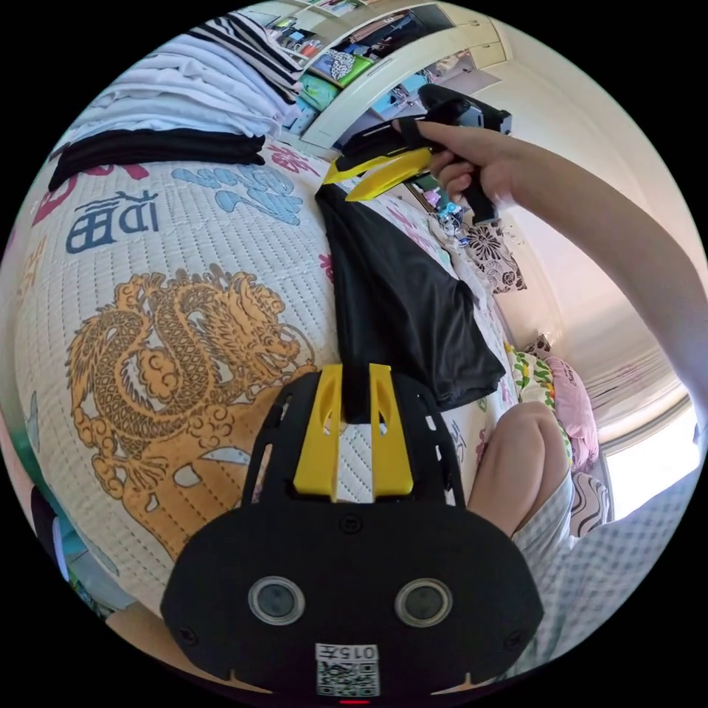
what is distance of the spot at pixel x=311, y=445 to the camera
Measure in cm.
7.3 centimeters.
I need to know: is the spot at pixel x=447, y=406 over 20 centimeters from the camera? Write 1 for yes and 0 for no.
1
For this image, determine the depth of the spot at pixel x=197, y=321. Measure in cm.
10.7 centimeters.
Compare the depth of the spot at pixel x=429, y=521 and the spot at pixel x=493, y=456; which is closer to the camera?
The spot at pixel x=429, y=521.
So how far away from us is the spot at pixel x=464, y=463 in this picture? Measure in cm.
27.0 centimeters.
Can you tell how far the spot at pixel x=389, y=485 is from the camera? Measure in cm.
6.1 centimeters.
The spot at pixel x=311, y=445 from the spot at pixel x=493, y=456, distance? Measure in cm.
38.9 centimeters.
